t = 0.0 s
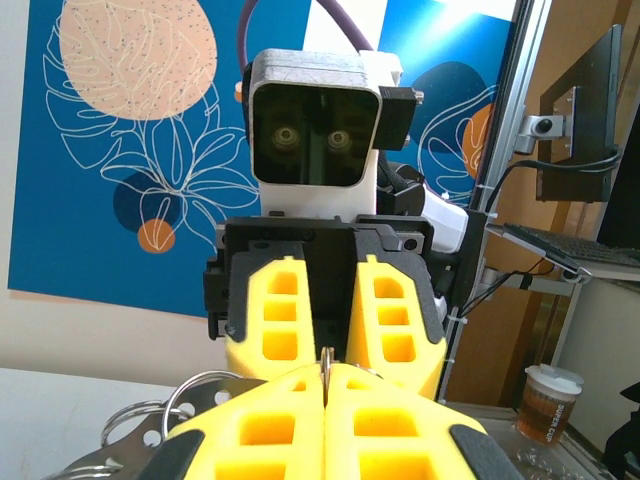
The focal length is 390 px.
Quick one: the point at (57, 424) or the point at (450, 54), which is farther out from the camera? point at (450, 54)
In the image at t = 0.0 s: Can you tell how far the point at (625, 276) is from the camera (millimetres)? 609
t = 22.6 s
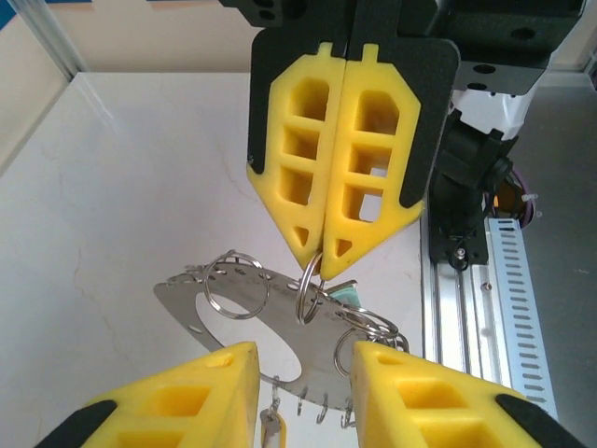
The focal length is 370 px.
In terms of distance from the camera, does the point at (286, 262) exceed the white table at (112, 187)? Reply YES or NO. NO.
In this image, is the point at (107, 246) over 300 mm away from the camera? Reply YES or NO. YES.
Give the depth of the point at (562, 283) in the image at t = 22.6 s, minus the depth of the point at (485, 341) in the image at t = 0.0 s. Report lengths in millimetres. -563
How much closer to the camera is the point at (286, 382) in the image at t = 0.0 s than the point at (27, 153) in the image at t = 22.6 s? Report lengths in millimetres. 581
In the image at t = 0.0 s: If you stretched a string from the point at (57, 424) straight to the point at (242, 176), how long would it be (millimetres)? 457
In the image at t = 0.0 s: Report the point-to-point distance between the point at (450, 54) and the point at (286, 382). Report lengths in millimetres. 729
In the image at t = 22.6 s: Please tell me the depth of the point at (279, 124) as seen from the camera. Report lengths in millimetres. 102
